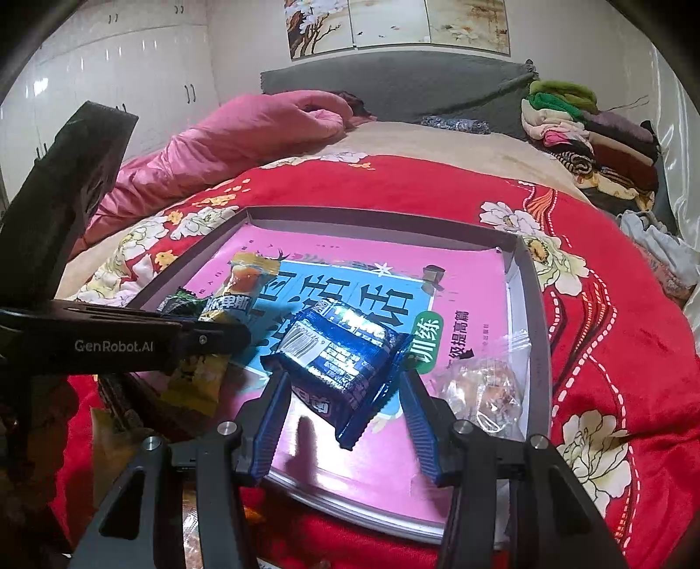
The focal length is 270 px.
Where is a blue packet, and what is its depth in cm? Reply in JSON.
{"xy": [341, 359], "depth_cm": 13.1}
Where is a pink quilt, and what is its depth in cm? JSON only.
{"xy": [245, 131], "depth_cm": 58.5}
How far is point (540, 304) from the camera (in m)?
0.134
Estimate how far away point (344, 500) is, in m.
0.098
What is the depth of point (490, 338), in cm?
15.4
